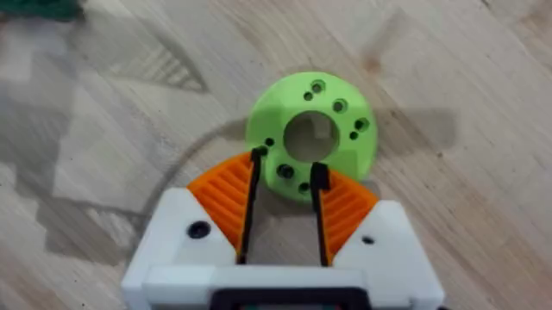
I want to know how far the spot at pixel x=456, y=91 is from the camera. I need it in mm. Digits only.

223

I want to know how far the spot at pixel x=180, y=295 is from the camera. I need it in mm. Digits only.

106

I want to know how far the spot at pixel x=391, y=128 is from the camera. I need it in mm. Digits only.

226

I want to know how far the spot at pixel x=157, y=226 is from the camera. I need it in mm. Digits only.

138

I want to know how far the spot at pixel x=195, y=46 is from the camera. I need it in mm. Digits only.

224

